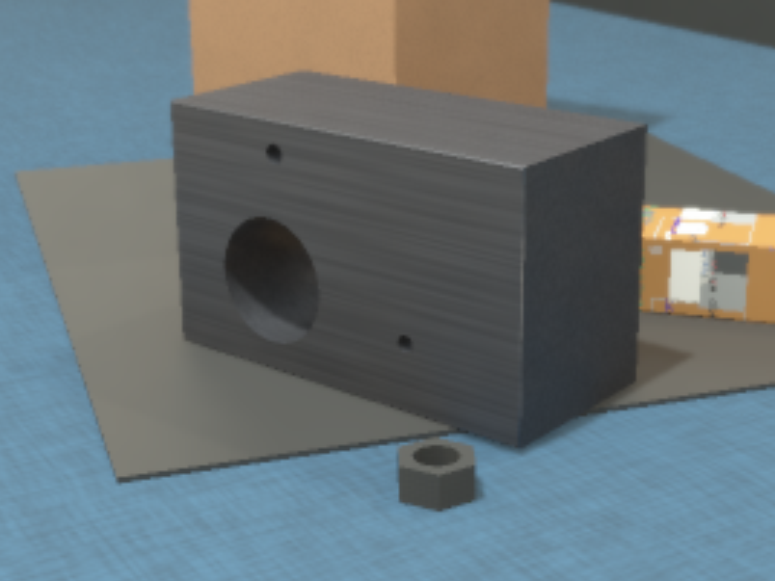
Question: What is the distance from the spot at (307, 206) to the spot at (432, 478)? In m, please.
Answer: 0.08 metres

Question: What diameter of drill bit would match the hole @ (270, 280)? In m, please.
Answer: 0.03 metres

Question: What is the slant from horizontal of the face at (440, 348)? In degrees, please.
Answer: 90 deg

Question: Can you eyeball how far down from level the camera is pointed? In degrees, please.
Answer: 19 deg

